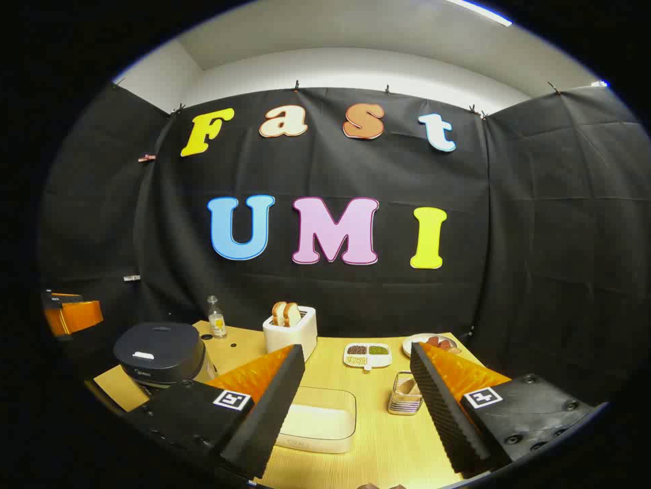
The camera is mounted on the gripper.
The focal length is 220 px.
What's the z-distance of the chopstick holder @ 405,395 from the camera?
The chopstick holder @ 405,395 sits about 319 mm away.
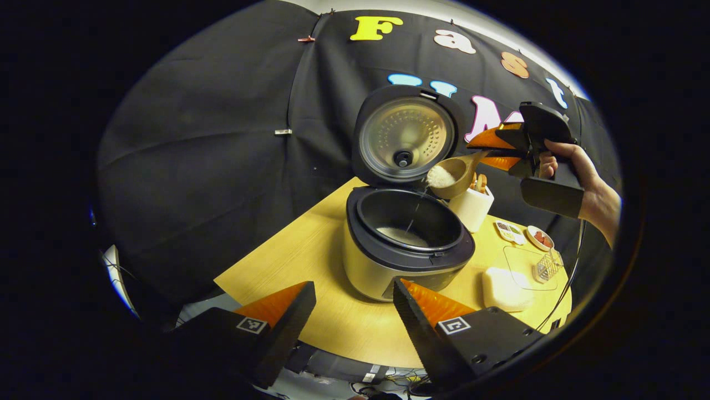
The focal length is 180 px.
What's the z-distance of the point at 405,273 from the camera?
The point at 405,273 sits about 209 mm away.
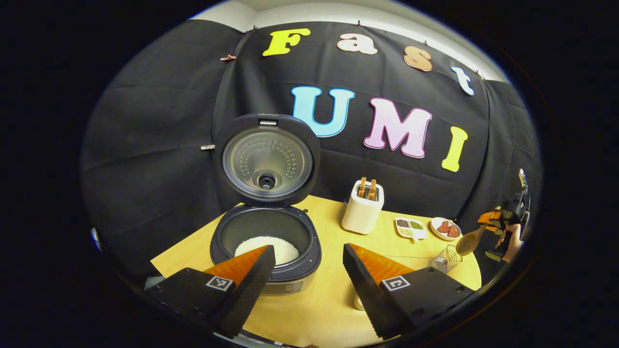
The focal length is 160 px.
What's the z-distance of the point at 409,111 from the camera?
The point at 409,111 sits about 596 mm away.
